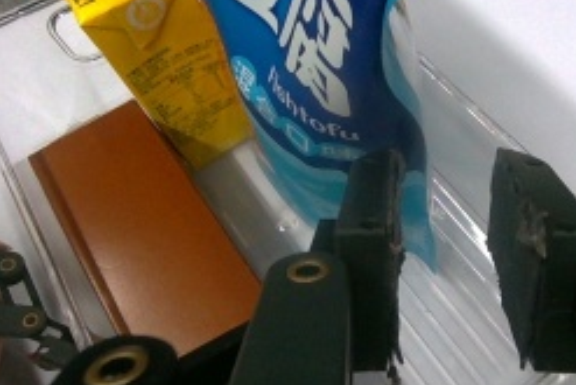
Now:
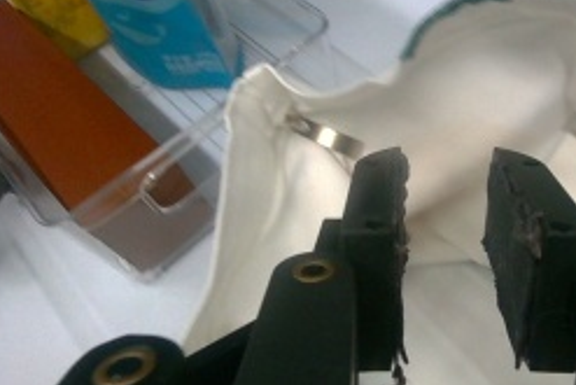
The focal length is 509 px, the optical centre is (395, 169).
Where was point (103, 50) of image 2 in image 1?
[240, 153]
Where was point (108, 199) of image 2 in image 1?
out of view
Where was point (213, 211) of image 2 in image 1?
out of view
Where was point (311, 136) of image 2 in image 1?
out of view
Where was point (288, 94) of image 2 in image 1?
out of view
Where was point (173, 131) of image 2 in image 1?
hidden
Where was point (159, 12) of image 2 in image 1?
hidden
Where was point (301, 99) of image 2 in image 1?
out of view
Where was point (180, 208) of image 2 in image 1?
out of view
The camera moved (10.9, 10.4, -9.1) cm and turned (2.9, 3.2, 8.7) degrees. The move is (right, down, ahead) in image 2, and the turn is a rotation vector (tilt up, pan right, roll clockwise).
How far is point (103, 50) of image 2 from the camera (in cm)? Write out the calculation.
Match in image 1: (240, 153)
Lens distortion: small
Without the rotation = (240, 153) rotated by (-2.9, -3.2, -8.7) degrees = (210, 205)
Parallax in y = 205 − 50 = 155 px
Pixels from centre = 205 − 169 = 36 px
Depth = (focal length × move down − pixels from centre × move ahead) / parallax = (509 × 10.4 − 36 × (-9.1)) / 155 = (5293.6 − (-327.6)) / 155 = 5621.2 / 155 = 36.3 cm
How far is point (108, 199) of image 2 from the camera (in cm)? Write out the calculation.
Match in image 1: out of view, so can't triangulate
Depth by eye ≈ 21.1 cm
